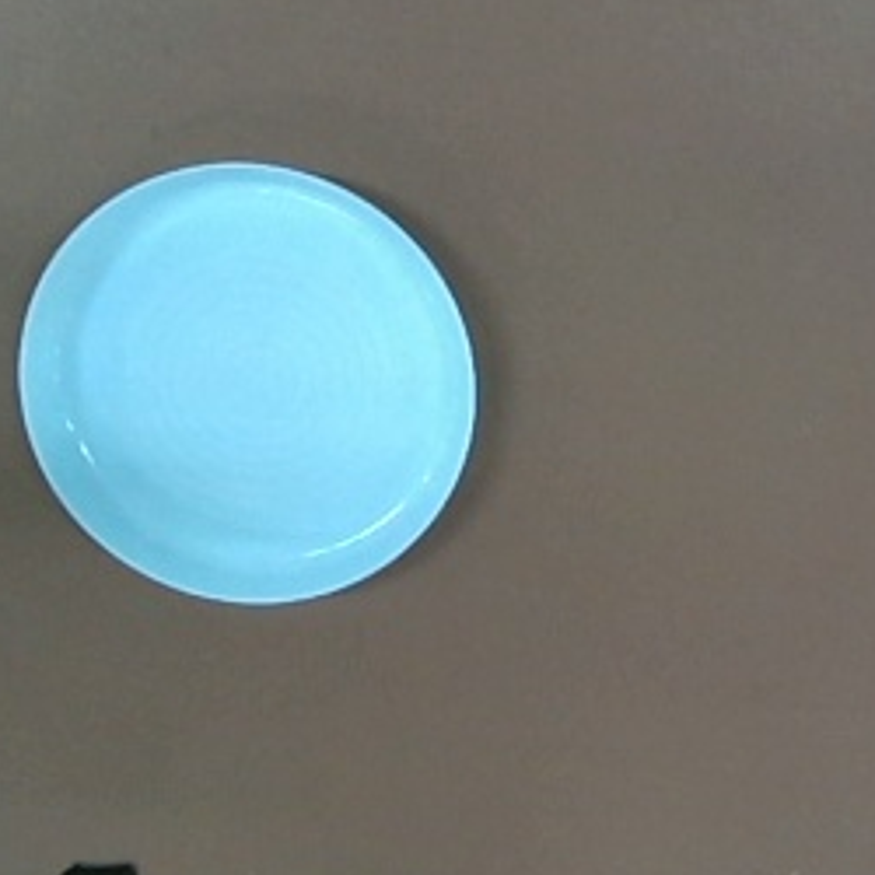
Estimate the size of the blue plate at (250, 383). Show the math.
True span ≈ 18.6 cm
Opposite edges: (22, 385), (474, 385)
Span in pixels = 474 - 22 = 452 px
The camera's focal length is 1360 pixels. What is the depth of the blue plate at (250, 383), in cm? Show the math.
Distance = focal length · true span / span in pixels = 1360 · 18.6 / 452 = 56.0 cm
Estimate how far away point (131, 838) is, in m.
0.615
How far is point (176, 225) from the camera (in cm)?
55.3
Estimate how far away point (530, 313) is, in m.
0.569
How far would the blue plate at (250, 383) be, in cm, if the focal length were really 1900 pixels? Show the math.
Distance = focal length · true span / span in pixels = 1900 · 18.6 / 452 = 78.2 cm
